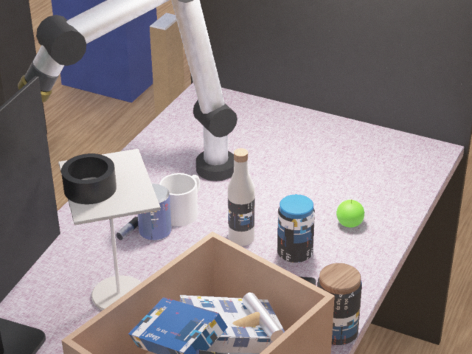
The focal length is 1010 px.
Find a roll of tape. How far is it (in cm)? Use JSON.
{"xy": [91, 186], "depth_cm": 187.0}
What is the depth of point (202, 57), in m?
2.25
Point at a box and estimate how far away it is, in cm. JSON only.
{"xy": [178, 328], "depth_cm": 175.0}
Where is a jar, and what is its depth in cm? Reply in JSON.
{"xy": [344, 299], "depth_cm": 191.1}
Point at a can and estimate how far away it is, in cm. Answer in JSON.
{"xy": [157, 220], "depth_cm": 222.6}
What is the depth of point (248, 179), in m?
2.16
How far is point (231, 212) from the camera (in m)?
2.20
